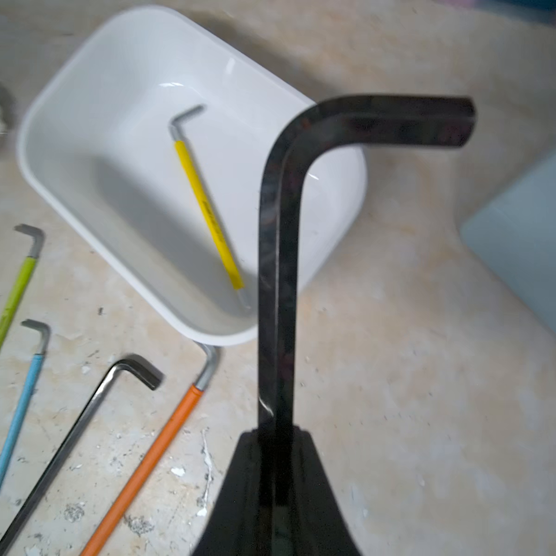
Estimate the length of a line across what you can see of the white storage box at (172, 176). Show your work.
Physical span ≈ 16.3 cm
Edges: (112, 267), (251, 59)
Span in pixels = sqrt((251 - 112)^2 + (267 - 59)^2) = 250 px
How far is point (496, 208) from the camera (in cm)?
19.0
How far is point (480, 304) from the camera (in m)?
0.230
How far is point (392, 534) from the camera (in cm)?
21.1
